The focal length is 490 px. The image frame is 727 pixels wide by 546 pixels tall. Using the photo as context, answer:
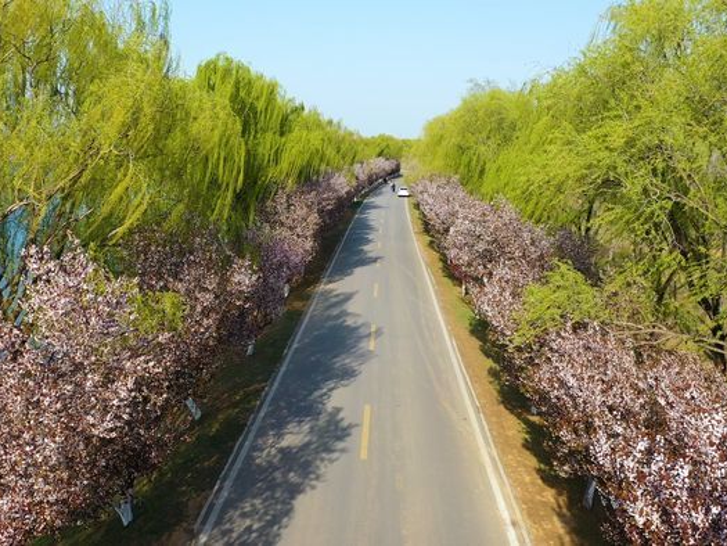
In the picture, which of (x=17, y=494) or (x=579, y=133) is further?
(x=579, y=133)

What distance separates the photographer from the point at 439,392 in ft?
61.5

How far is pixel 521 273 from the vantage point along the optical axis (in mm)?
18507

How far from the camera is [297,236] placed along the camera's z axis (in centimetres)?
2663

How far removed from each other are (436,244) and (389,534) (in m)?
30.8

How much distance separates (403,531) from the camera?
11.9 metres

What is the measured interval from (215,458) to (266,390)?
415cm

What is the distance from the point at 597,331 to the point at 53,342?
1211 centimetres

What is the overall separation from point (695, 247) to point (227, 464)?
1440 centimetres

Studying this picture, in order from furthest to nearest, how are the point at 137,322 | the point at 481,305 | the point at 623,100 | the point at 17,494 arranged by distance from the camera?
the point at 481,305 > the point at 623,100 > the point at 137,322 > the point at 17,494

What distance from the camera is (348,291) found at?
99.9 ft

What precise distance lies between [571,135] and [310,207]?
19067mm

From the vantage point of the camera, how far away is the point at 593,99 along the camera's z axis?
657 inches

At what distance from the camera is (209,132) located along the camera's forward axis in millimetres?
17384

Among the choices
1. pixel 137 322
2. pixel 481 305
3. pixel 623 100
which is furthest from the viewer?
pixel 481 305

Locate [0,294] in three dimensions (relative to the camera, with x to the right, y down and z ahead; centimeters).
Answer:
(-886, 53, 1207)

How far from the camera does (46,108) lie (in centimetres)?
1248

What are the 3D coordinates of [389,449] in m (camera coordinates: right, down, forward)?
(0.81, 5.41, 15.11)

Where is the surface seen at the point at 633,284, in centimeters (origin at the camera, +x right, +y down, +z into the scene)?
(824, 36, 1505)

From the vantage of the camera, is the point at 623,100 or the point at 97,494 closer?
the point at 97,494

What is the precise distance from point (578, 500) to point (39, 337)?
1321 centimetres

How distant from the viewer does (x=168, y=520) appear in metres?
11.9

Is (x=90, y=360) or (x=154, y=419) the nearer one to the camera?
(x=90, y=360)
